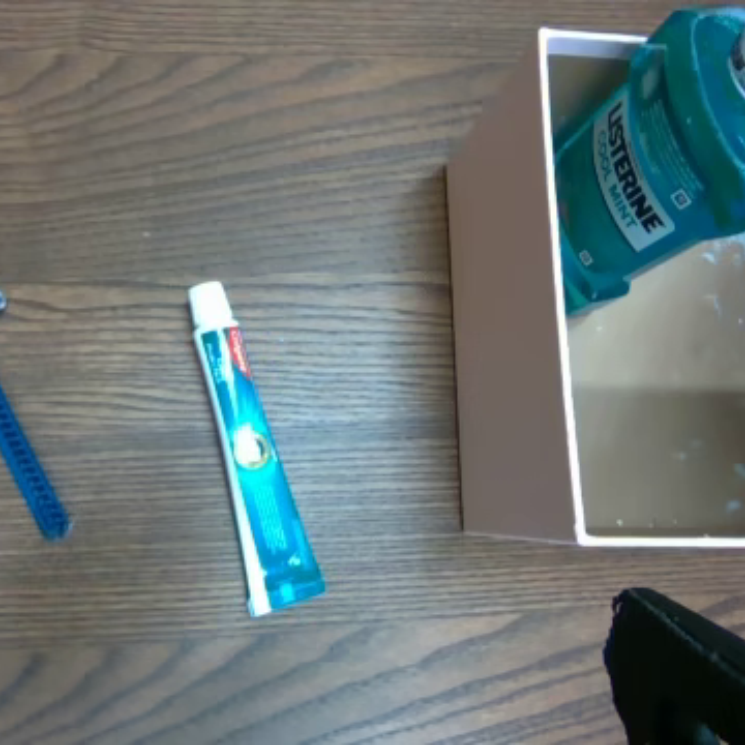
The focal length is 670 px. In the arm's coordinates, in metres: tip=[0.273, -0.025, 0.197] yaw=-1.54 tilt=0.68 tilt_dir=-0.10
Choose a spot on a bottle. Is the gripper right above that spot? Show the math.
Bottle: at (686, 162)
Going straight down, the gripper lands at: (229, 550)
Gap right in the picture ~ 0.142 m
Gap up in the picture ~ 0.130 m
Picture right, in the arm's axes = (cos(yaw), sin(yaw)) = (cos(-1.54), sin(-1.54)) = (0.031, -1.000)
Picture up, in the arm's axes = (-sin(yaw), cos(yaw)) = (1.000, 0.031)
Move = gap right * picture right + gap up * picture up = 0.142 * (0.031, -1.000) + 0.130 * (1.000, 0.031) = (0.134, -0.138) m
New position = tip + move = (0.273, -0.025) + (0.134, -0.138) = (0.407, -0.163) m
Distance to move = sqrt(0.134**2 + (-0.138)**2) = 0.192 m
Lined up (within 0.02 m)? 0.192 >= 0.02, so no
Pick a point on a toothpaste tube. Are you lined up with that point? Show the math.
Toothpaste tube: at (286, 580)
Going straight down, the gripper lands at: (229, 550)
Gap right in the picture ~ 0.025 m
Gap up in the picture ~ -0.012 m
Picture right, in the arm's axes = (cos(yaw), sin(yaw)) = (cos(-1.54), sin(-1.54)) = (0.031, -1.000)
Picture up, in the arm's axes = (-sin(yaw), cos(yaw)) = (1.000, 0.031)
Move = gap right * picture right + gap up * picture up = 0.025 * (0.031, -1.000) + (-0.012) * (1.000, 0.031) = (-0.011, -0.025) m
New position = tip + move = (0.273, -0.025) + (-0.011, -0.025) = (0.262, -0.050) m
Distance to move = sqrt((-0.011)**2 + (-0.025)**2) = 0.027 m
Lined up (within 0.02 m)? 0.027 >= 0.02, so no
